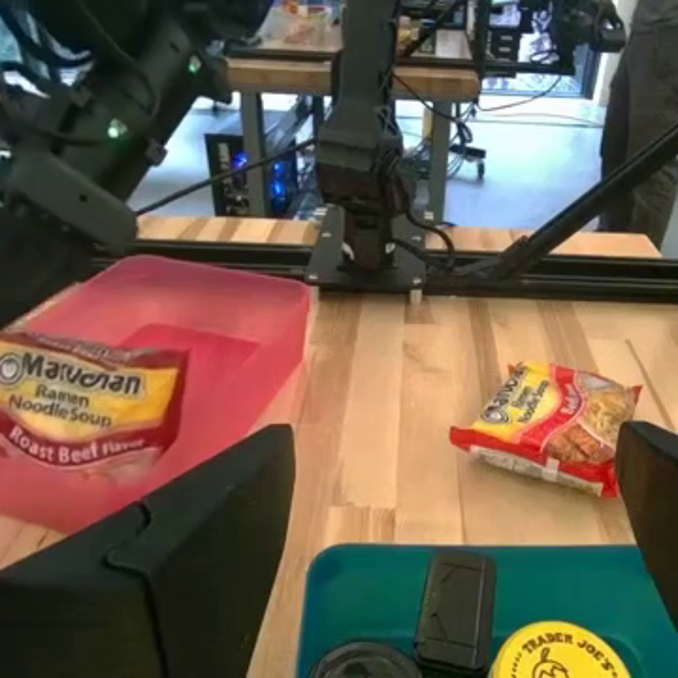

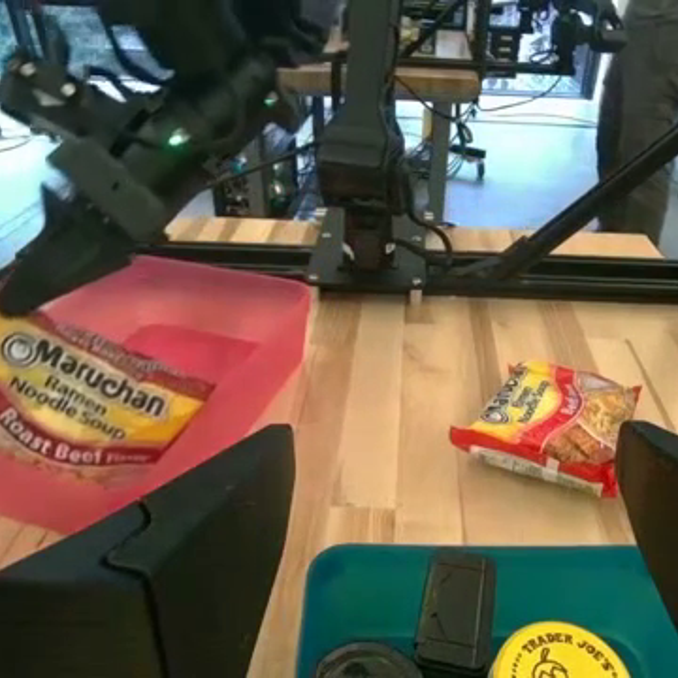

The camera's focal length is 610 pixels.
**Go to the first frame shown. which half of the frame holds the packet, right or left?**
Right

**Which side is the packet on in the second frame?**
Right

